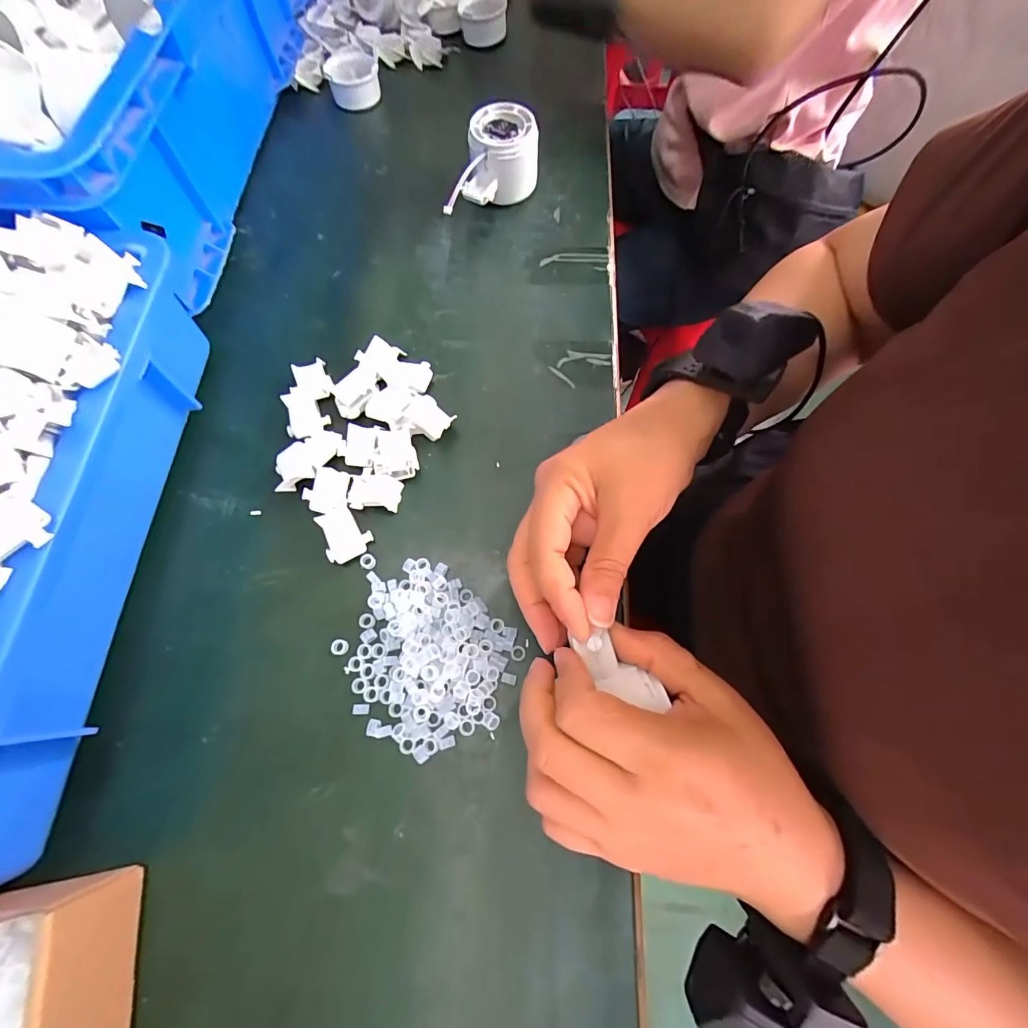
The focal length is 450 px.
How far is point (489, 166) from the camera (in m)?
0.367
